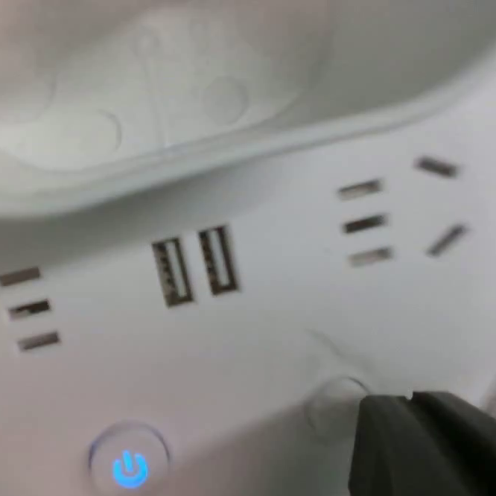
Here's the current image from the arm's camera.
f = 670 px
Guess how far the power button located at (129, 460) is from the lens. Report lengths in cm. 13.1 cm
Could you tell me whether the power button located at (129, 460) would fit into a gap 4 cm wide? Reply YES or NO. YES
